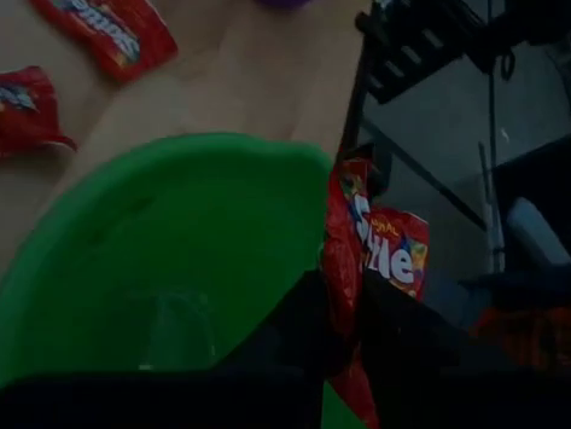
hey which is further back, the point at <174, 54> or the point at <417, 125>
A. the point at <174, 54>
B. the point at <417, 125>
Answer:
B.
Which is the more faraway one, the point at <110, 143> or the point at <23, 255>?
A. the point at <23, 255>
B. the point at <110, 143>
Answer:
B.
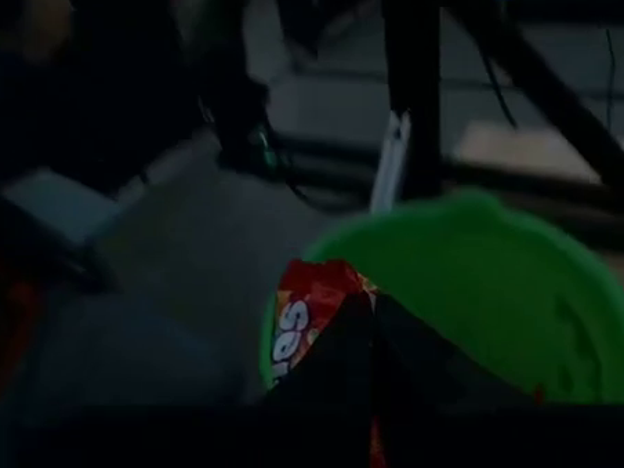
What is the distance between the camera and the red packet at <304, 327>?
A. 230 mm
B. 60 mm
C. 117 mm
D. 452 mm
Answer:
C.
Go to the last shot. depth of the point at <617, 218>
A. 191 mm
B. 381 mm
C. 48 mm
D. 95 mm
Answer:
B.
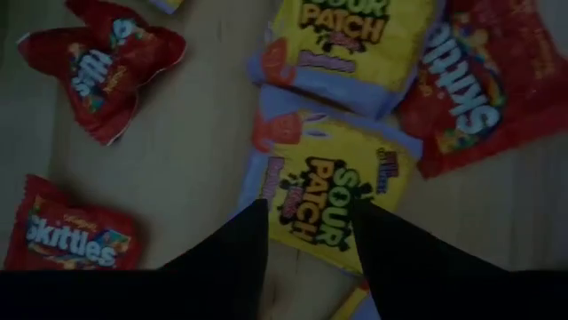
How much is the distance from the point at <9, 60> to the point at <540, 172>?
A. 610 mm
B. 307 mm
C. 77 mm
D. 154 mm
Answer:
B.
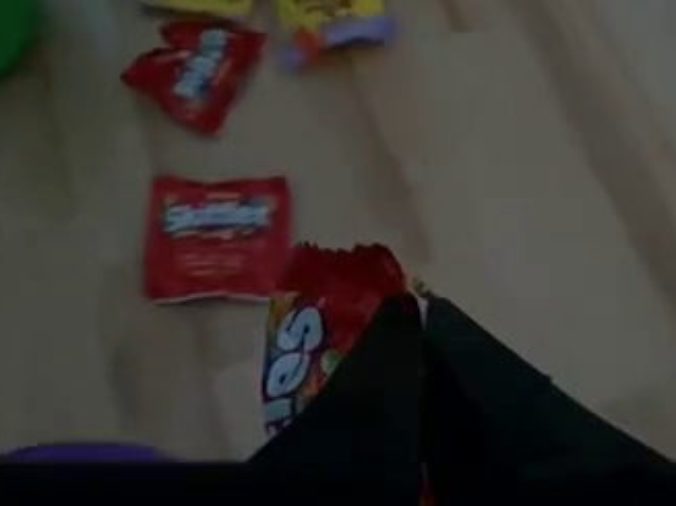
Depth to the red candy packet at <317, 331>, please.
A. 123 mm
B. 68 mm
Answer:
A.
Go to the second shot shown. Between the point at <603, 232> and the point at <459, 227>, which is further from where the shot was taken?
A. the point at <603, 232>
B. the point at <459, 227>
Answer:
A.
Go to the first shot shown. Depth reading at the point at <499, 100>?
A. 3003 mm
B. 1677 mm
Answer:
A.
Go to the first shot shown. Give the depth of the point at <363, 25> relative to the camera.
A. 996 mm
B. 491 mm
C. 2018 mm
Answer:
B.
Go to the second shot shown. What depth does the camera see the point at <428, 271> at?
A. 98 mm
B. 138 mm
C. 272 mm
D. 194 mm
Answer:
C.
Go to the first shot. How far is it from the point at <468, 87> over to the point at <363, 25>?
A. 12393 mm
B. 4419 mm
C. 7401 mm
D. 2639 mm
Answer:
D.
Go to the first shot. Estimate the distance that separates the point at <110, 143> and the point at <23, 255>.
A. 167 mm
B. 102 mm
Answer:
A.
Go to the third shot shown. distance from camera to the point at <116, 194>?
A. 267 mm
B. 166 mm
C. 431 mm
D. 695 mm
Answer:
B.
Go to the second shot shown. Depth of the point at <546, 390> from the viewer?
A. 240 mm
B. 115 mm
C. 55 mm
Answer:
A.
